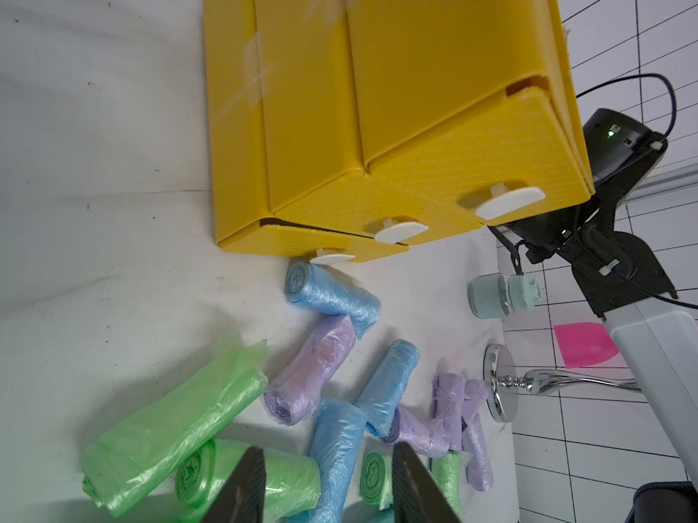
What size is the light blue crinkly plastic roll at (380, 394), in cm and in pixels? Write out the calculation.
Actual size ≈ 10.8 cm
Edge pixels: (368, 426), (403, 340)
Size in pixels = √((403 − 368)² + (426 − 340)²) = 93 px
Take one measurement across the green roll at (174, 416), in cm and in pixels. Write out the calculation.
Actual size ≈ 3.6 cm
Edge pixels: (160, 399), (200, 445)
Size in pixels = √((200 − 160)² + (445 − 399)²) = 61 px
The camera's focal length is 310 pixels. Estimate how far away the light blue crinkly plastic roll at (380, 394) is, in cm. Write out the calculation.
Depth = focal length × actual size / size in pixels = 310 × 10.8 / 93 = 36.0 cm
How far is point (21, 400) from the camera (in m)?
0.16
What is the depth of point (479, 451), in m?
0.48
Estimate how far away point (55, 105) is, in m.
0.19
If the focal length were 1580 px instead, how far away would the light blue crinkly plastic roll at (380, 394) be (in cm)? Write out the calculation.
Depth = focal length × actual size / size in pixels = 1580 × 10.8 / 93 = 183.5 cm
